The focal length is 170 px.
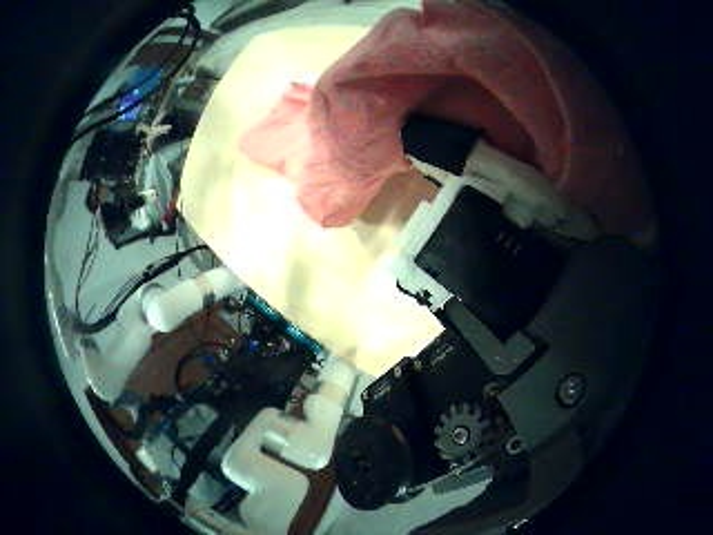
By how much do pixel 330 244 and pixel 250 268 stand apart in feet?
0.840

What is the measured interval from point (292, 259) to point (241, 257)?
0.180 m

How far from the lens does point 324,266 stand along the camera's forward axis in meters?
0.355

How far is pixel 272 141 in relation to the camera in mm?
288

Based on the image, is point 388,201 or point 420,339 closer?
point 388,201

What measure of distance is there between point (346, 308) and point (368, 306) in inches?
2.06

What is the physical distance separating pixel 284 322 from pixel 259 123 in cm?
56.3

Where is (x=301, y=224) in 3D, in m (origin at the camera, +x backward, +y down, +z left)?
(-0.340, -0.082, 0.104)

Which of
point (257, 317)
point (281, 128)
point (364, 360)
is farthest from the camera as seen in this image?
point (257, 317)

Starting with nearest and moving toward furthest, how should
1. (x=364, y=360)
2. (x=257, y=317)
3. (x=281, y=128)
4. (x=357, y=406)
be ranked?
(x=281, y=128) < (x=364, y=360) < (x=257, y=317) < (x=357, y=406)

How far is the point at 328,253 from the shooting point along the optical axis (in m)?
0.343

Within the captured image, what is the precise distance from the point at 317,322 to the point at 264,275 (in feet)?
0.611

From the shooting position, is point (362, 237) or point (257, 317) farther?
point (257, 317)

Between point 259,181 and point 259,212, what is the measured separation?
74 mm

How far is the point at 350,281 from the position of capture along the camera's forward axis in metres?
0.348

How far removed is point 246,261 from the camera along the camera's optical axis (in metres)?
0.419

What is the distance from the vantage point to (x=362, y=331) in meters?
0.378

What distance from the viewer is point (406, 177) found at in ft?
0.861

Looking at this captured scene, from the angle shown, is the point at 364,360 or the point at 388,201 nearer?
the point at 388,201

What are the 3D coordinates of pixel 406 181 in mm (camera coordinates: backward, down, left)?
(-265, -140, -95)

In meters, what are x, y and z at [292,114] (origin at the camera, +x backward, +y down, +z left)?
(-0.258, -0.300, 0.118)

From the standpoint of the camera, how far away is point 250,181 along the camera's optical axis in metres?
0.345

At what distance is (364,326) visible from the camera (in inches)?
14.65
